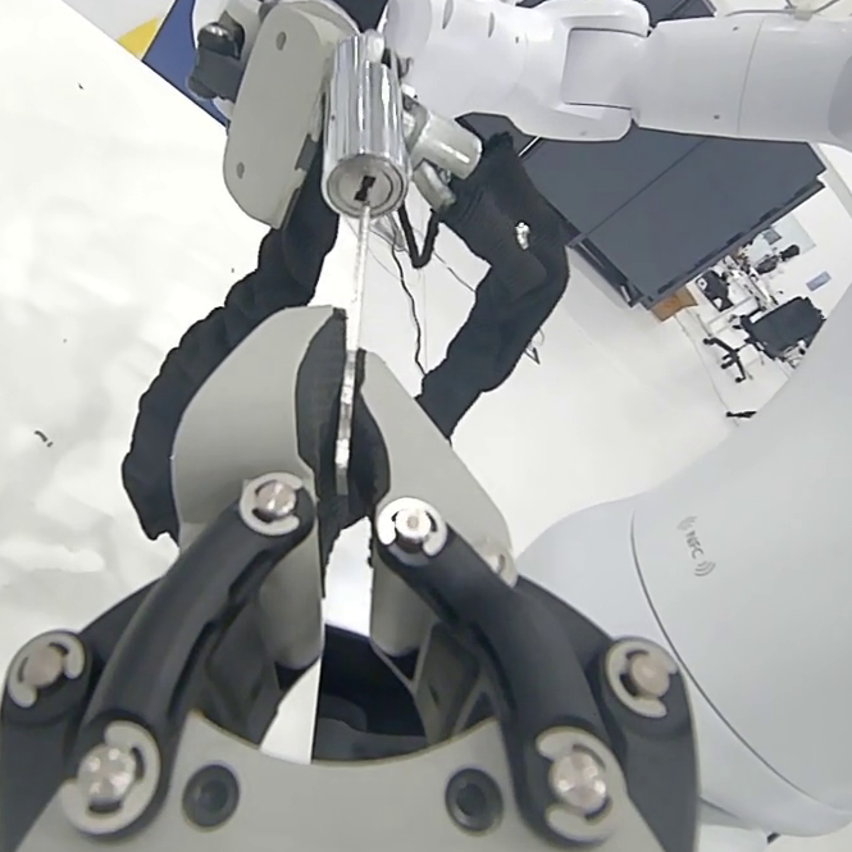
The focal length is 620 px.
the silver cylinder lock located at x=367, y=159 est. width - 2 cm
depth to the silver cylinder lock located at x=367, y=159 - 13 cm
